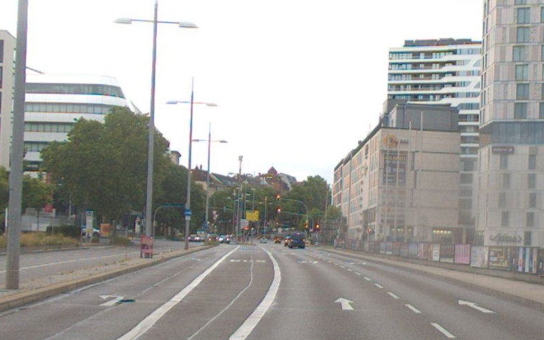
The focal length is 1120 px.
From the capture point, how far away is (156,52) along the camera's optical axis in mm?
62350

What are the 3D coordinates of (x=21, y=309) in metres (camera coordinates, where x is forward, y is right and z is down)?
(23.51, -5.16, 2.76)

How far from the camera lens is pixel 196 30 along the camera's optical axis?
205ft

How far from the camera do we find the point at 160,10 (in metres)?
62.4

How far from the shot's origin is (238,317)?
22787mm

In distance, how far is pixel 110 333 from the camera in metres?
18.6

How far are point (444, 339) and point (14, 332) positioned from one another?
7.14 metres

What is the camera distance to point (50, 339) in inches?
685

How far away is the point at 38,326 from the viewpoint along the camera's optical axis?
19660 mm

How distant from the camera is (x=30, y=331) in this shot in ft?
61.8

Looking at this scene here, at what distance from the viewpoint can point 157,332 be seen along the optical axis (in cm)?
1882

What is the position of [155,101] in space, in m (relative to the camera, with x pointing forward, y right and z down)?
(62.19, -6.30, -3.57)

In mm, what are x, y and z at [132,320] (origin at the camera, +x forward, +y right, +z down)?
(21212, -2624, 2716)
